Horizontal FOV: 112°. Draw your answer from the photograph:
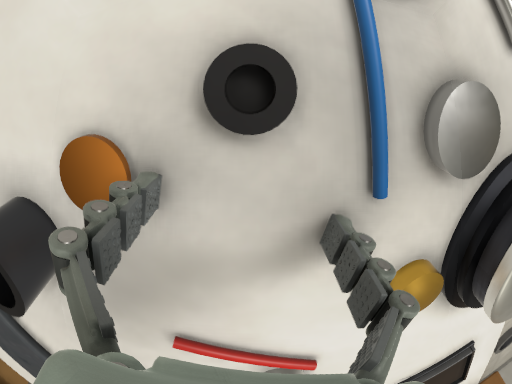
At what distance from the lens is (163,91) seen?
12.6 centimetres

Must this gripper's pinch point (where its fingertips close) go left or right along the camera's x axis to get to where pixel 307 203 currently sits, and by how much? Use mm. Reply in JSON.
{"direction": "right", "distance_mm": 37}

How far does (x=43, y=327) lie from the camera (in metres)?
0.214

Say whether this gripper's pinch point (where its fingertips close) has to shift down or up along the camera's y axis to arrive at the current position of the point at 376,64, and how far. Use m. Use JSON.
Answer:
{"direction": "up", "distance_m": 0.079}

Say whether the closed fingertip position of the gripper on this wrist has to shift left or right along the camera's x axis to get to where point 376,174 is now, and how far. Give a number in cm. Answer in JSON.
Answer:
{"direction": "right", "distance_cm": 7.5}

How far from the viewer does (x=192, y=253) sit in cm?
16.7

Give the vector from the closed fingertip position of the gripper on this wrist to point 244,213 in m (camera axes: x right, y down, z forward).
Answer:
(-0.001, -0.001, 0.007)

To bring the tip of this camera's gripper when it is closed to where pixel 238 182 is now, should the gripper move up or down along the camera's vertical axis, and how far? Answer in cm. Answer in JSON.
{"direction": "up", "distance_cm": 1.9}

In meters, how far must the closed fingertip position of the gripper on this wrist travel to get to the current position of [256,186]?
0.018

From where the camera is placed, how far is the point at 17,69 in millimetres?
110

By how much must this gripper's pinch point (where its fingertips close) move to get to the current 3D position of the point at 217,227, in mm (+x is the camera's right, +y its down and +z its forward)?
(-17, 8, 10)

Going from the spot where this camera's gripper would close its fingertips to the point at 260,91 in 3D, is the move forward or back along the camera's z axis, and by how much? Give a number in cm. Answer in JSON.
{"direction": "back", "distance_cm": 2.3}

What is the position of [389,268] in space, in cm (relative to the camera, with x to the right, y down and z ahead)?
(6.3, 3.6, 10.8)

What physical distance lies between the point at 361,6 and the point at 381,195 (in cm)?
10.6

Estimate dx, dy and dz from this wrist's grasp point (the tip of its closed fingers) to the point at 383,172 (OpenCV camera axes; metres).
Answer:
(0.079, -0.025, -0.012)

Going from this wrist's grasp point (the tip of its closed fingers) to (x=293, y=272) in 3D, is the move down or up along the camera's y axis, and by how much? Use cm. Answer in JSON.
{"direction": "down", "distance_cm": 4.2}

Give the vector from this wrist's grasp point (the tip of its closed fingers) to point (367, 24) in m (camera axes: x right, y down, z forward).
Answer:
(0.063, -0.098, -0.043)

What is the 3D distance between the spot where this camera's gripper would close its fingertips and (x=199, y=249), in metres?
0.042
